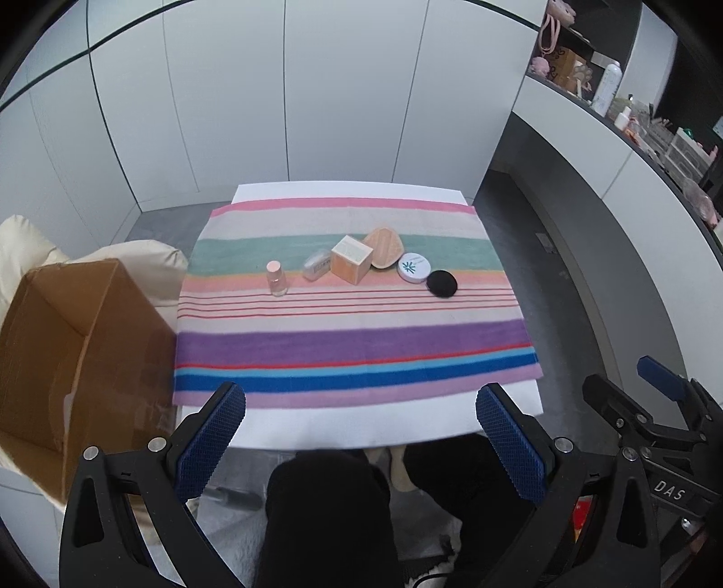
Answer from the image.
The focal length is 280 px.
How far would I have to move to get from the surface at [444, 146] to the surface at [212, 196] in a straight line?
Roughly 110.9 cm.
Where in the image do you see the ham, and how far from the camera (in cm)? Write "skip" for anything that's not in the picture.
skip
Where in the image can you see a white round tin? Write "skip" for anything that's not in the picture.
[414, 268]
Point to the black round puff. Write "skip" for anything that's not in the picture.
[442, 284]
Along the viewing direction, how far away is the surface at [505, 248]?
Close to 121.1 cm.
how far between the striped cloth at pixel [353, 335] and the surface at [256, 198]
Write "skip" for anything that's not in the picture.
Just about 37.7 cm.
